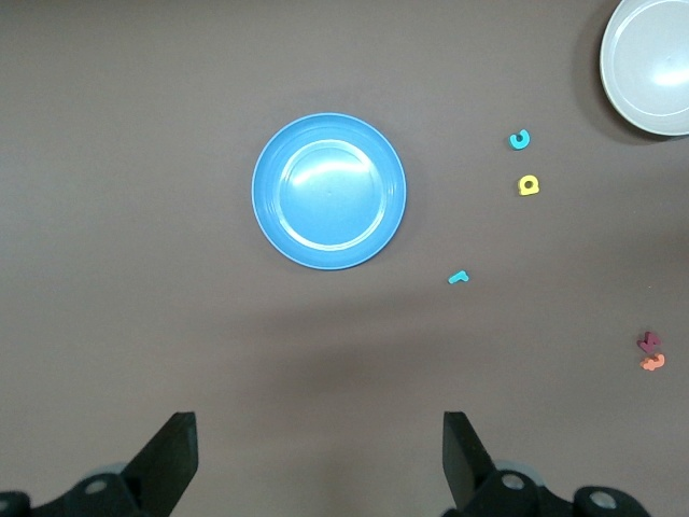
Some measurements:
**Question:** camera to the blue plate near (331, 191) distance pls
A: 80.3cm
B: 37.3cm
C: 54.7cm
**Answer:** C

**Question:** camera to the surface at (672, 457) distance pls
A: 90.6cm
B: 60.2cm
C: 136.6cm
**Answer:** B

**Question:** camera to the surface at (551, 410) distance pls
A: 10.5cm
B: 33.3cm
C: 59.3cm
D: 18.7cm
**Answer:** C

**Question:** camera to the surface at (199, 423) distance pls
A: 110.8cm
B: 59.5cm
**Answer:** B

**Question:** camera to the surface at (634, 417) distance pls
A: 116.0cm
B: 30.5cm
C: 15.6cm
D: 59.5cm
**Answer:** D

